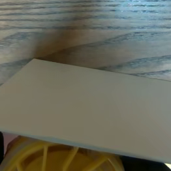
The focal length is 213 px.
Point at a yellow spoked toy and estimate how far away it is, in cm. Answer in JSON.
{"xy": [57, 162], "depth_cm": 7.3}
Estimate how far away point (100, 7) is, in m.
0.14
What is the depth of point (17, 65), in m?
0.16
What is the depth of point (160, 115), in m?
0.09
